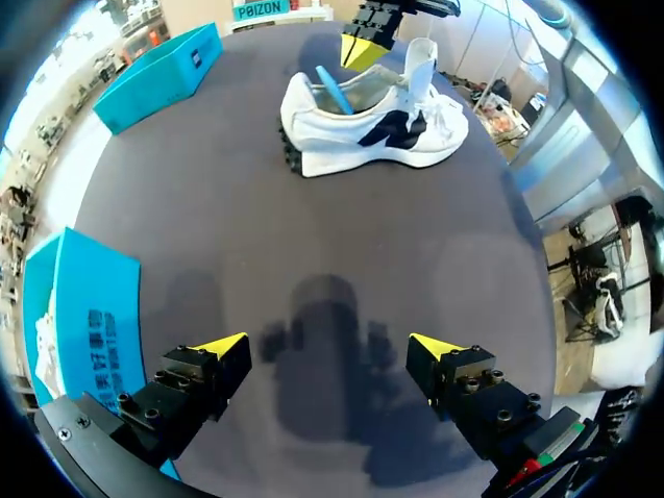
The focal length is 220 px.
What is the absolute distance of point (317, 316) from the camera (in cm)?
21.7

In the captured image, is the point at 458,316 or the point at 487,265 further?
the point at 487,265

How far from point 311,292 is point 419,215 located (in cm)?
16.1

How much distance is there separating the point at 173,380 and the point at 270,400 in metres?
0.179

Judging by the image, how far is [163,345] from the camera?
0.630ft

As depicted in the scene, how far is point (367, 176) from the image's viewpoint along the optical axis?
273 mm

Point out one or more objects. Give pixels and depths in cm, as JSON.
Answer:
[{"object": "shoe", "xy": [373, 120], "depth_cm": 20.2}]

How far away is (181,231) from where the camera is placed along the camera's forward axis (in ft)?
0.787

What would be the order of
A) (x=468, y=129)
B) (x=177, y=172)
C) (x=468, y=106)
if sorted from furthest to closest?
(x=468, y=106) > (x=468, y=129) > (x=177, y=172)

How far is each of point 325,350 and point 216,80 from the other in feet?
2.007

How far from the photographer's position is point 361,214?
25.6 cm

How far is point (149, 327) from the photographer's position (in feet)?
0.645

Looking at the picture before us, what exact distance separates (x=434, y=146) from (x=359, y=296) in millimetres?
219

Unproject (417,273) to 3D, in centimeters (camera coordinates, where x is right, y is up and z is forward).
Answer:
(9.7, -2.7, 23.5)

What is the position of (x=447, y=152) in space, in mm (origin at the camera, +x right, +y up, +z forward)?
(169, 141, 268)

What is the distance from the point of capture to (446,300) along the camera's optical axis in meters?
0.226

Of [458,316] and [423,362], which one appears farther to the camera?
[458,316]

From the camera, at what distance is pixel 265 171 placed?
27.1cm
